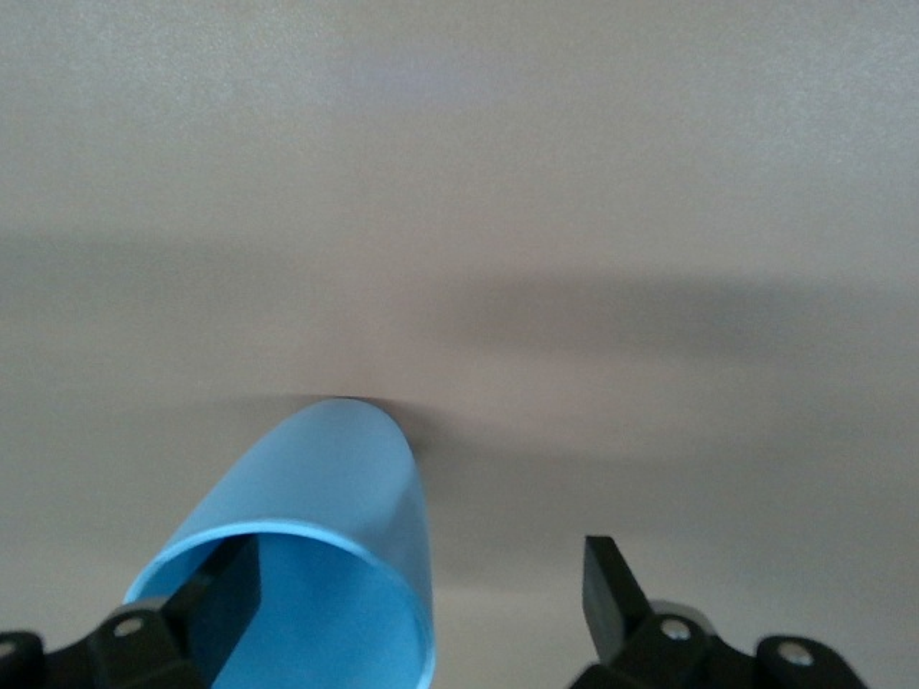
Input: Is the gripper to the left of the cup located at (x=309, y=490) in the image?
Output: no
